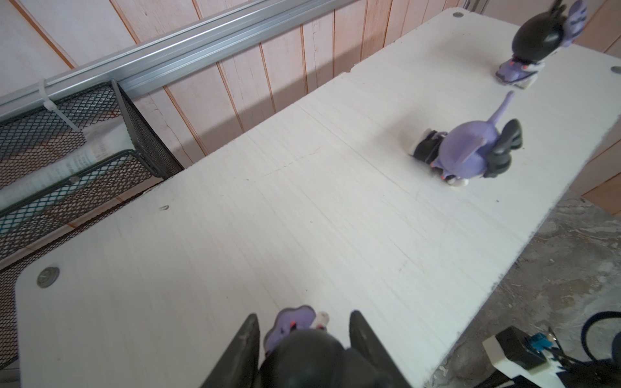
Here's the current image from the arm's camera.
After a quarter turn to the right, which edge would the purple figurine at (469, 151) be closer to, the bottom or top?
bottom
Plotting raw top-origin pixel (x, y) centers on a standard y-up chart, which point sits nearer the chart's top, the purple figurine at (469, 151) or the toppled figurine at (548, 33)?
the purple figurine
